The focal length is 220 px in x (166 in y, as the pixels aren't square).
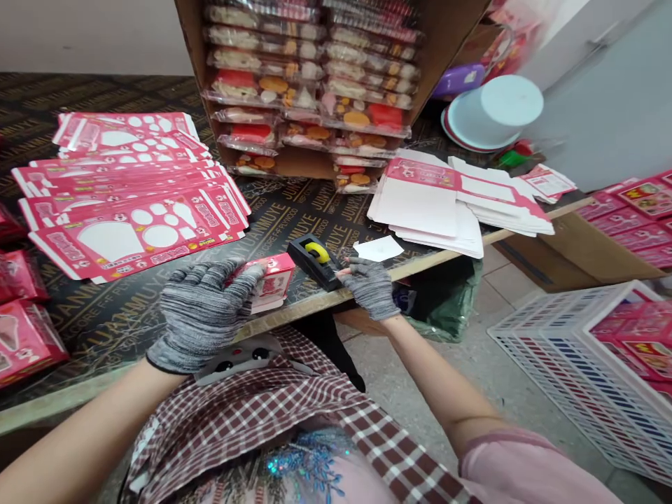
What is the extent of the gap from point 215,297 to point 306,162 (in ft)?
1.957

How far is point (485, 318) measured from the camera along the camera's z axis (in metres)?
1.382

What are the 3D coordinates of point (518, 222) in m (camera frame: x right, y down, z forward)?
(0.509, -0.111, 0.699)

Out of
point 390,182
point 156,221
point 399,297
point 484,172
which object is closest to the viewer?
point 156,221

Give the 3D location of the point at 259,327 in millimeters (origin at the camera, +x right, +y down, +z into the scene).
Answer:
(-132, 170, 367)

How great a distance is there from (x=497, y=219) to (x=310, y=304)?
626 mm

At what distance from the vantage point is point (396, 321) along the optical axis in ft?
1.142

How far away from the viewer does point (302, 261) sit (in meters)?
0.444

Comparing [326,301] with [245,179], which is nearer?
[326,301]

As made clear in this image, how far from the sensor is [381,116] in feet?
1.573

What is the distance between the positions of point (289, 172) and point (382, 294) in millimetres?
493

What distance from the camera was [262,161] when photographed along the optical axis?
58.8 centimetres

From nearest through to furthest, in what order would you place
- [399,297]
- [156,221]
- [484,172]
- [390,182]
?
[156,221] → [390,182] → [484,172] → [399,297]

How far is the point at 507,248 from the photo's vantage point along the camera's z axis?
1569 mm

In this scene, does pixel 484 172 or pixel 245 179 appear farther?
pixel 484 172

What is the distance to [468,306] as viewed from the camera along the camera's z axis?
0.689 metres

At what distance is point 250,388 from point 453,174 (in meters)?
0.844

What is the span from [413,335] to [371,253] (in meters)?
0.248

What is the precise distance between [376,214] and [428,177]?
25.3cm

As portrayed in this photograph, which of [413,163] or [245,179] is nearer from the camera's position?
[245,179]

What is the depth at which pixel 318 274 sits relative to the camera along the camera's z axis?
0.440 m

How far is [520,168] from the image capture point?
973 millimetres

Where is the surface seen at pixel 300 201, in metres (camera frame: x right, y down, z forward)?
(-0.094, -0.175, 0.571)
